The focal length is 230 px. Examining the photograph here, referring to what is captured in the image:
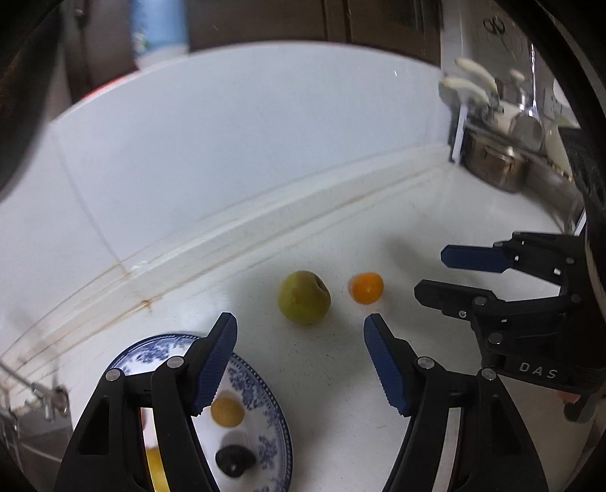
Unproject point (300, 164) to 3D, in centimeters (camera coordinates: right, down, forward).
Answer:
(-0.1, -12.1, 28.8)

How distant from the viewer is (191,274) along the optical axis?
0.271 meters

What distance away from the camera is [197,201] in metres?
0.239

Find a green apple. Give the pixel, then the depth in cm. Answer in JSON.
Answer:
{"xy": [303, 297], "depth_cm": 19.5}

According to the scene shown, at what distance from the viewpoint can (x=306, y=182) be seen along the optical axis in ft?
1.007

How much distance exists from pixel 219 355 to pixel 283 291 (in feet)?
0.385

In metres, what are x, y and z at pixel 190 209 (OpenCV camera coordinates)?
(-0.124, -0.054, 0.239)

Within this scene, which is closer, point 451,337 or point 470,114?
point 451,337

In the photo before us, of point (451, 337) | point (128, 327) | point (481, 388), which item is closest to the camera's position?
point (481, 388)

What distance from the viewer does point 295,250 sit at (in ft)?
0.968

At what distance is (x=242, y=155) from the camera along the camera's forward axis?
0.237 metres

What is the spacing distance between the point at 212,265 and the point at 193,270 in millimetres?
25

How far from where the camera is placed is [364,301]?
22.0cm

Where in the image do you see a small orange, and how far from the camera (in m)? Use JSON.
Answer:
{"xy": [366, 288], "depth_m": 0.217}

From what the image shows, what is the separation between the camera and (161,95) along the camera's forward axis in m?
0.147

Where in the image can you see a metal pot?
(492,162)

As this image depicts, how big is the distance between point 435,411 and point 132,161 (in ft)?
0.895

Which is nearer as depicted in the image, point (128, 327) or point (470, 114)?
point (128, 327)

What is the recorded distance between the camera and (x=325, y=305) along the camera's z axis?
205 mm

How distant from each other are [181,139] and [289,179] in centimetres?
14.8
